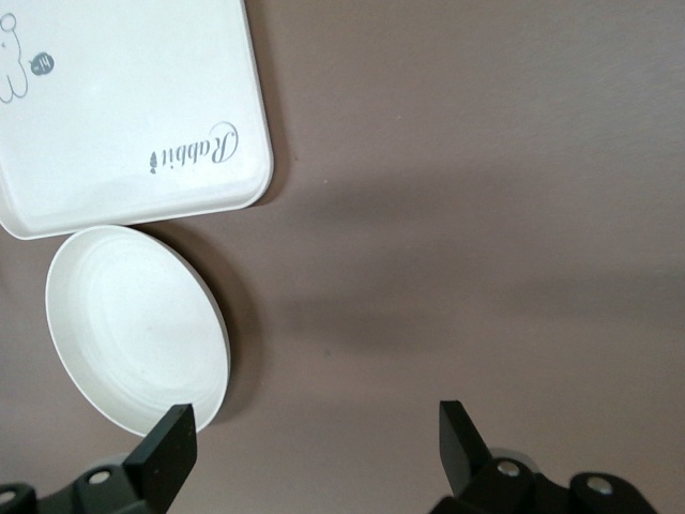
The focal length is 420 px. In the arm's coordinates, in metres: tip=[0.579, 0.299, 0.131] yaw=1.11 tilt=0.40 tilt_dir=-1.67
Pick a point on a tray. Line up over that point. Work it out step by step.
Tray: pixel (118, 107)
Spot straight below the gripper: (397, 300)
Offset right in the image ≈ -0.222 m
Offset up in the image ≈ 0.134 m
Image right, in the arm's axes = (cos(yaw), sin(yaw)) = (cos(1.11), sin(1.11)) = (0.445, 0.896)
Image up, in the arm's axes = (-sin(yaw), cos(yaw)) = (-0.896, 0.445)
Move = offset right · image right + offset up · image up = -0.222 · (0.445, 0.896) + 0.134 · (-0.896, 0.445) = (-0.219, -0.139) m
New position = tip + move = (0.579, 0.299) + (-0.219, -0.139) = (0.360, 0.160) m
Length of the move = √((-0.219)² + (-0.139)²) = 0.259 m
Lined up to begin with (within 0.02 m)? 0.259 ≥ 0.02, so no
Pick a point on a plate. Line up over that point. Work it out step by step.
Plate: pixel (133, 332)
Spot straight below the gripper: (397, 300)
Offset right in the image ≈ -0.249 m
Offset up in the image ≈ -0.061 m
Image right, in the arm's axes = (cos(yaw), sin(yaw)) = (cos(1.11), sin(1.11)) = (0.445, 0.896)
Image up, in the arm's axes = (-sin(yaw), cos(yaw)) = (-0.896, 0.445)
Move = offset right · image right + offset up · image up = -0.249 · (0.445, 0.896) + (-0.061) · (-0.896, 0.445) = (-0.056, -0.250) m
New position = tip + move = (0.579, 0.299) + (-0.056, -0.250) = (0.523, 0.049) m
Length of the move = √((-0.056)² + (-0.250)²) = 0.256 m
Lined up to begin with (within 0.02 m)? 0.256 ≥ 0.02, so no
